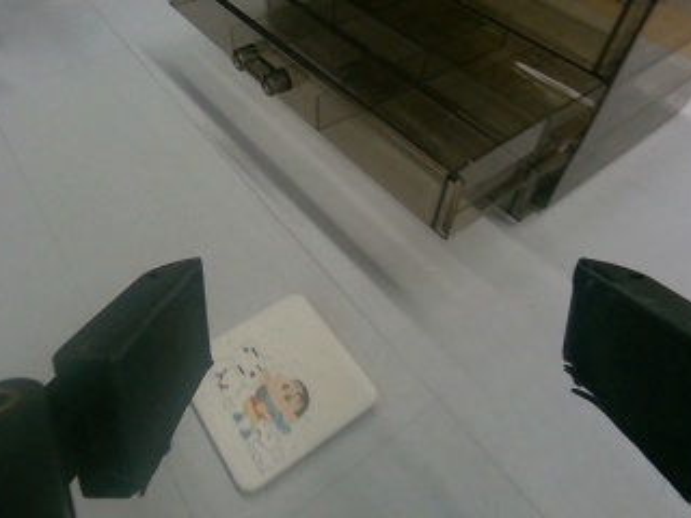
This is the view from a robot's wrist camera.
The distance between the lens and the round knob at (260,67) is 8 in.
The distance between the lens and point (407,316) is 8 in.
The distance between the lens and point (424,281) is 8 in.
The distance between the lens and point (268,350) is 7 in.
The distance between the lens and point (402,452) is 6 in.
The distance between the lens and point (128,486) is 3 in.
